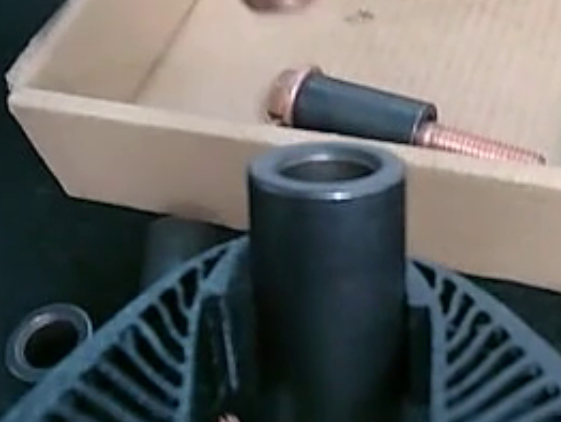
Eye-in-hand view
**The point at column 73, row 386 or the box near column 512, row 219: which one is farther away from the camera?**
Farther: the box near column 512, row 219

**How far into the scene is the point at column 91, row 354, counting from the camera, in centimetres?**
That's 10.8 cm.

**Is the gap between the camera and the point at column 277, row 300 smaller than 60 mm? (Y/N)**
N.

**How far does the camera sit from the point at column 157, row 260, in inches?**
9.5 in, roughly.

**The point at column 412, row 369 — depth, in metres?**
It's 0.125 m away.

